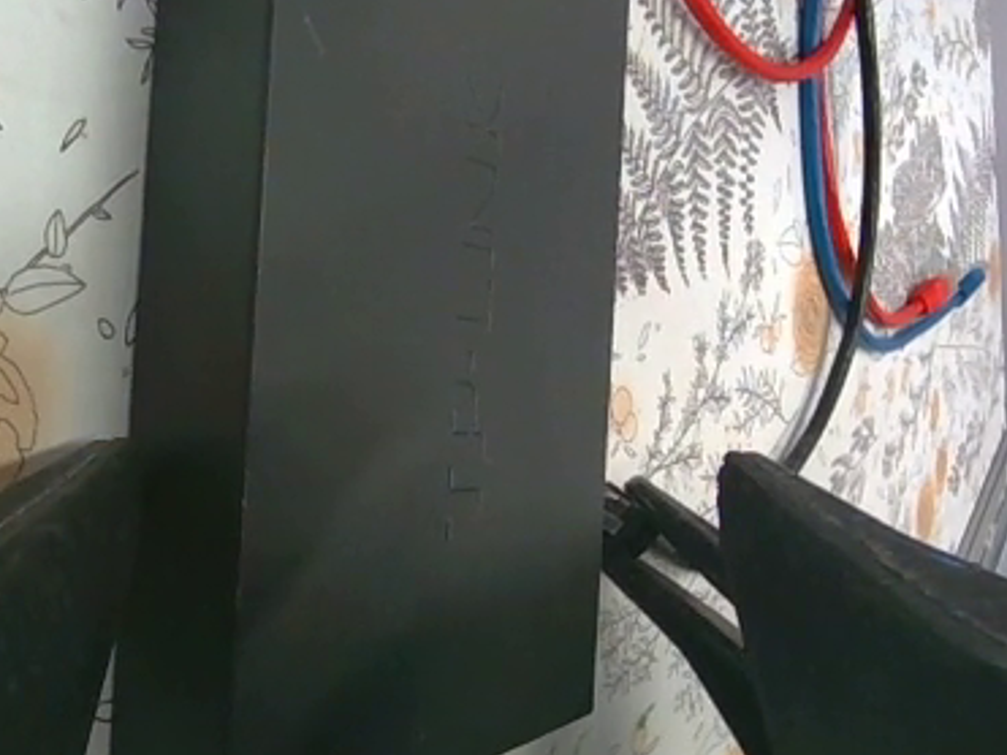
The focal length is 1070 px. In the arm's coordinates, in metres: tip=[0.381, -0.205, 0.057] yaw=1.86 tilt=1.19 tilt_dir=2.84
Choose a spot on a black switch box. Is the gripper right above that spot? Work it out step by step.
Black switch box: pixel (384, 164)
Where the gripper would land: (361, 466)
Gap right in the image ~ 0.002 m
Gap up in the image ~ 0.044 m
Image right, in the arm's axes = (cos(yaw), sin(yaw)) = (cos(1.86), sin(1.86)) = (-0.285, 0.958)
Image up, in the arm's axes = (-sin(yaw), cos(yaw)) = (-0.958, -0.285)
Move = gap right * image right + gap up * image up = 0.002 * (-0.285, 0.958) + 0.044 * (-0.958, -0.285) = (-0.043, -0.011) m
Target = tip + move = (0.381, -0.205) + (-0.043, -0.011) = (0.338, -0.216) m
Distance to move = sqrt((-0.043)**2 + (-0.011)**2) = 0.044 m
Lined up (within 0.02 m)? 0.044 >= 0.02, so no
